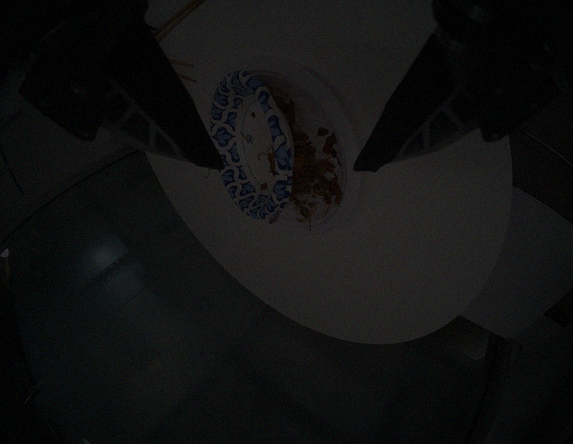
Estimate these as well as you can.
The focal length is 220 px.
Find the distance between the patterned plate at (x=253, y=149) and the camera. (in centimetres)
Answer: 31.9 cm
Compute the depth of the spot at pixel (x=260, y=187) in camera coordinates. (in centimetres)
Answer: 32.7 cm
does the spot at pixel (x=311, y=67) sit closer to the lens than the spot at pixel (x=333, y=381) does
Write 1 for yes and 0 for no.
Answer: 1
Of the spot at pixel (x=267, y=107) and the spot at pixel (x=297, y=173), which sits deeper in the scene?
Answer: the spot at pixel (x=297, y=173)
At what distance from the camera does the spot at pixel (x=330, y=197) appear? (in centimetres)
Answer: 29.1 cm
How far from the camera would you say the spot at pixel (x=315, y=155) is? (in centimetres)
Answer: 27.4 cm
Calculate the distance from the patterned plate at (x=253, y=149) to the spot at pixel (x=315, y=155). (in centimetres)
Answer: 10.0 cm
